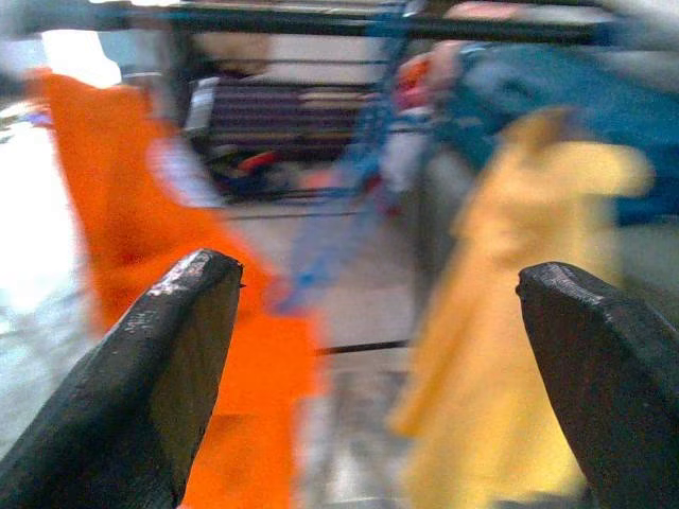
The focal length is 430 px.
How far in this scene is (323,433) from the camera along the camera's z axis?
922 millimetres

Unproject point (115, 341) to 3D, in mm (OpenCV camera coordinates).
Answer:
(-33, 13, 64)

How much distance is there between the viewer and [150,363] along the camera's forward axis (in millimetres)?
60

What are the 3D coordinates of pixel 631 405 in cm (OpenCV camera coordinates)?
(4.3, 2.3, 6.4)

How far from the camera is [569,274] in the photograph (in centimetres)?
8.9

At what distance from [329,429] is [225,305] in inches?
36.00

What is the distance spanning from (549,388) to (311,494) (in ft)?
2.872

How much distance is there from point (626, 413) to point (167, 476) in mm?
71

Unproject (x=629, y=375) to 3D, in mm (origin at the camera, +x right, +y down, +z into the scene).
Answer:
(43, 18, 64)

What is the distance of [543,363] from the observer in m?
0.093

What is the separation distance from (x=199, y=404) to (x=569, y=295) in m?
0.071

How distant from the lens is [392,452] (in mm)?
896

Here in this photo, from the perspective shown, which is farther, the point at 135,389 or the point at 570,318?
the point at 570,318

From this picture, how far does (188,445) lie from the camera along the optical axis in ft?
0.247

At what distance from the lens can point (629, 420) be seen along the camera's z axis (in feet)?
0.213

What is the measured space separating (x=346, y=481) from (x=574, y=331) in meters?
0.895

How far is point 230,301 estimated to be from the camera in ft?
0.313

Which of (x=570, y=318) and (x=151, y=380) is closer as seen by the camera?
(x=151, y=380)

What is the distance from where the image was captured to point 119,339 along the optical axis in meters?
0.064

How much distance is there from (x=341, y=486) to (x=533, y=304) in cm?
87.9
